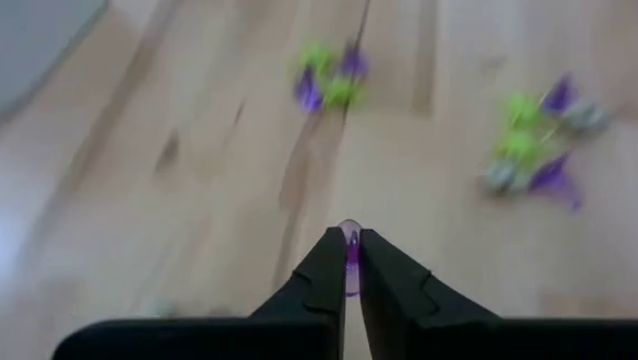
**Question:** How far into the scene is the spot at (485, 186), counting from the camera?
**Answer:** 0.161 m

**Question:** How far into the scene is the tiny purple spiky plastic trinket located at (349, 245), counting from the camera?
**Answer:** 0.093 m

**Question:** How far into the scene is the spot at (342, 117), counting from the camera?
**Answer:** 0.183 m

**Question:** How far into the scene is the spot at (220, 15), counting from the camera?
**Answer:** 0.225 m

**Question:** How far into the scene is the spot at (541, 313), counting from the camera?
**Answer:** 0.135 m

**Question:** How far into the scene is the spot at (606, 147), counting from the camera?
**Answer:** 0.169 m

